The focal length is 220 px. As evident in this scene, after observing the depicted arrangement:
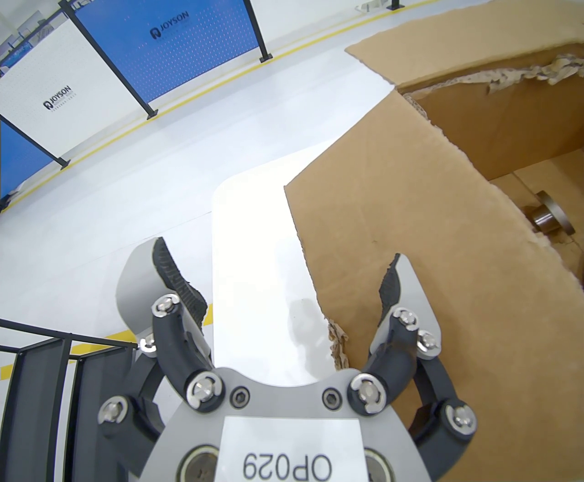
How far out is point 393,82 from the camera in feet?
0.530

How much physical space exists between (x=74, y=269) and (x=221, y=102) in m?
1.867

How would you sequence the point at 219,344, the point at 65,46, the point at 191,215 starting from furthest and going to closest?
the point at 65,46 → the point at 191,215 → the point at 219,344

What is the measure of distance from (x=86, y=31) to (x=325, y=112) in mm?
2334

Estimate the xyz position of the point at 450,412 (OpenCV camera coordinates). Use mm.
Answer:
(50, 50, 61)

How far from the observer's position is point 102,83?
2.080 metres

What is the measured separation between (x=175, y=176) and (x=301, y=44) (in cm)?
191.1

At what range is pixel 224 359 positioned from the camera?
260mm

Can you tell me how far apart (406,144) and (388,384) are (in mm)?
139

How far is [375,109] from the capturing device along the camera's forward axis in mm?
166

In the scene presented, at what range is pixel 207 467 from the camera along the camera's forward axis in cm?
4.9

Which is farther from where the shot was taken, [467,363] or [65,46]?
[65,46]

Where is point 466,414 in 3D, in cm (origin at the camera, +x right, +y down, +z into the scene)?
(5.5, 5.0, 5.9)

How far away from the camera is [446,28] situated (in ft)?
0.593

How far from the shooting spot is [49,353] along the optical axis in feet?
2.372

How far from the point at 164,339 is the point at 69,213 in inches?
105.89

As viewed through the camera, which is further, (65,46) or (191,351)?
(65,46)

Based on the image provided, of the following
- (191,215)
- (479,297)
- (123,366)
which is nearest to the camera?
(479,297)

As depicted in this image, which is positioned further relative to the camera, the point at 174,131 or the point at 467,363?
the point at 174,131

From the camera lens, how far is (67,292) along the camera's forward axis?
1416 mm

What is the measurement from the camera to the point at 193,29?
1.917 meters

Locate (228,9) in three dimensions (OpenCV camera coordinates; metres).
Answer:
(-0.501, -2.173, 1.849)

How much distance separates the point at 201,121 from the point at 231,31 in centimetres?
97.4
